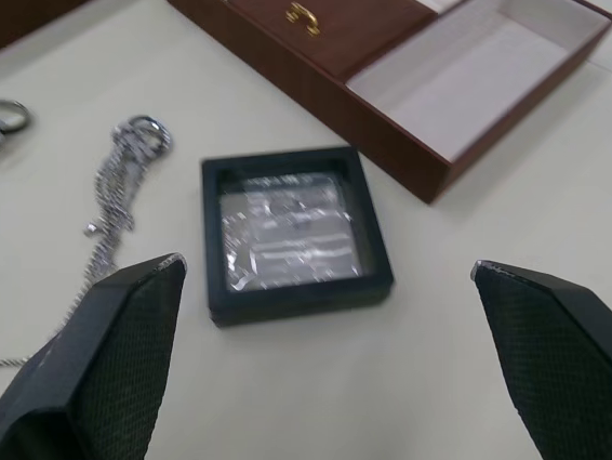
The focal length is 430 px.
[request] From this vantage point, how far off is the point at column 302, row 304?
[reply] Roughly 16 centimeters.
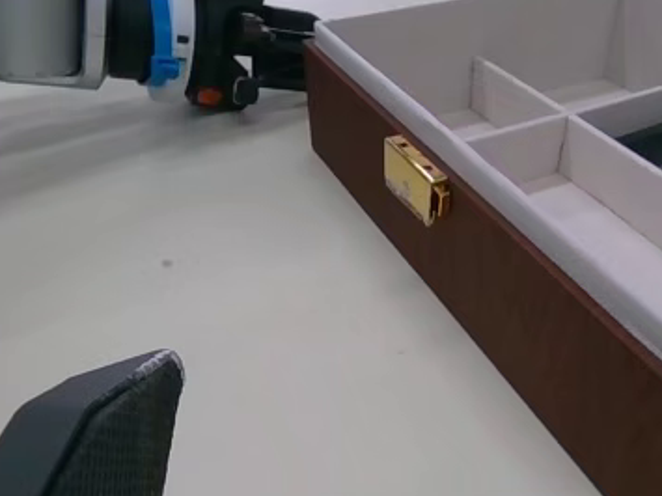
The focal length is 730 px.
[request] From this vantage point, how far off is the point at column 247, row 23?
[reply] Roughly 36 centimeters.
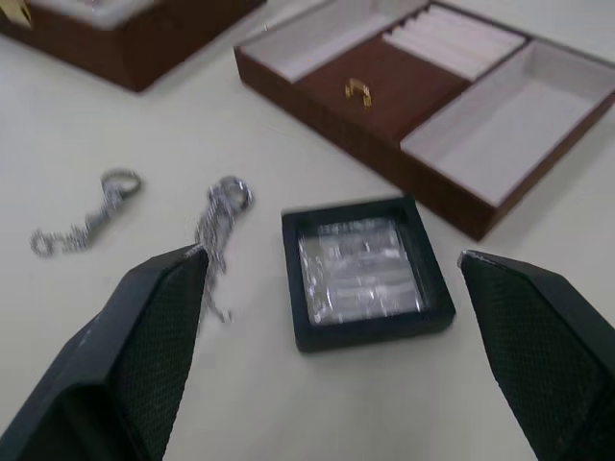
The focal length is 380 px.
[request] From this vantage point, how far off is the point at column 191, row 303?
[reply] Roughly 9 centimeters.
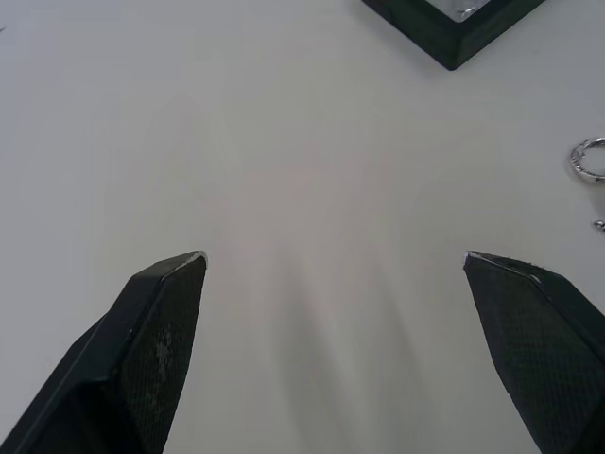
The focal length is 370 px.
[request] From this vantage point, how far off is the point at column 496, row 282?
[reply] Roughly 8 centimeters.
